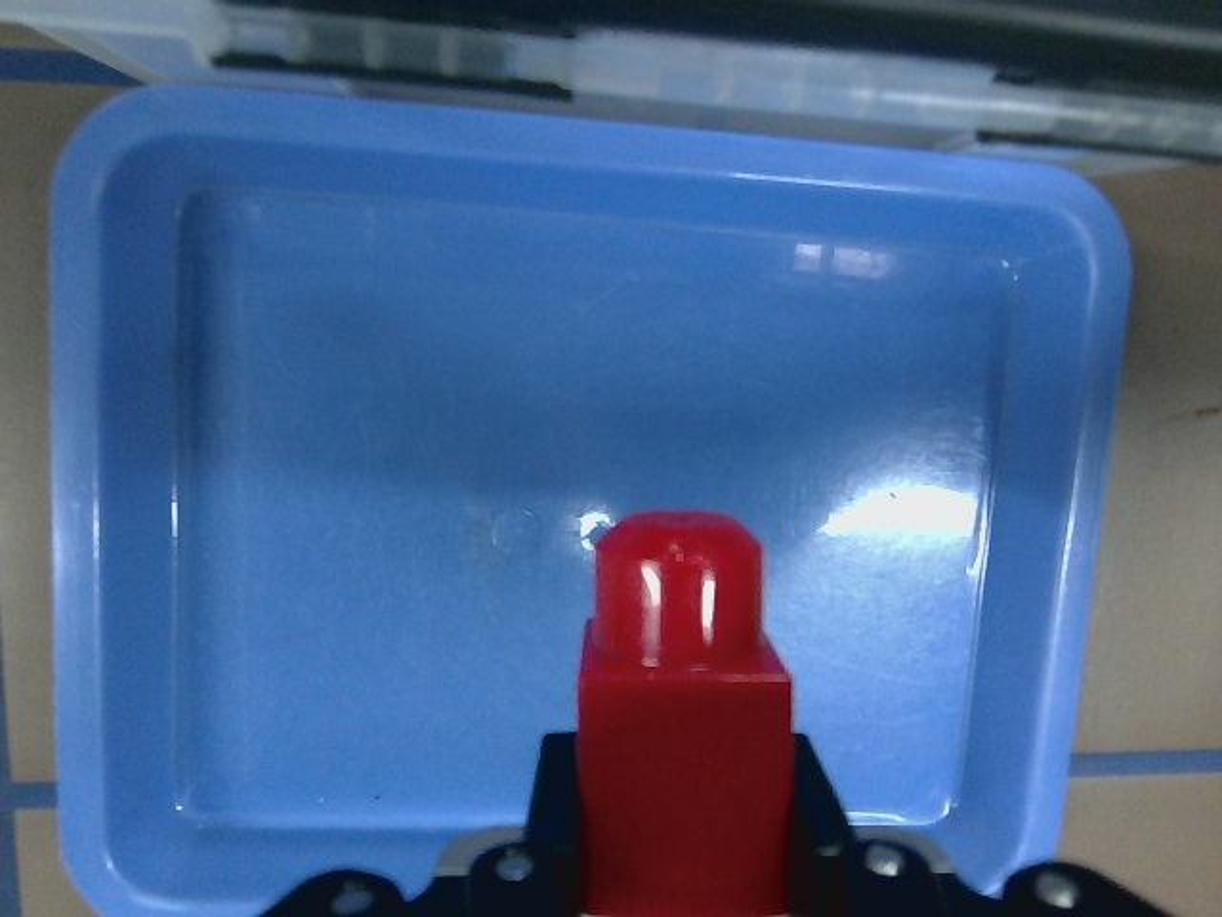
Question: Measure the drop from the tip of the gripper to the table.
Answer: 11.4 centimetres

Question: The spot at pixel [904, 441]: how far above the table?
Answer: 0.0 centimetres

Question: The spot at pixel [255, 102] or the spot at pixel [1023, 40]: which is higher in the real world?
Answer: the spot at pixel [1023, 40]

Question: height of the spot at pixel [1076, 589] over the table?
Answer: 1.6 centimetres

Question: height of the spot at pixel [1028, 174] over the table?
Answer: 1.7 centimetres

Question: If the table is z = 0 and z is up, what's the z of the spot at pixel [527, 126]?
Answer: 1.5 centimetres

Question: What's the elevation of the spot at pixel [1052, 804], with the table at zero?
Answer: 1.7 centimetres

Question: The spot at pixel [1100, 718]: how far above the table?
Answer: 0.0 centimetres

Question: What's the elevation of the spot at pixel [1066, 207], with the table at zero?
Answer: 1.6 centimetres

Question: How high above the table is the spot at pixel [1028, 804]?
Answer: 1.5 centimetres

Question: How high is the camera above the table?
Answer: 26.3 centimetres

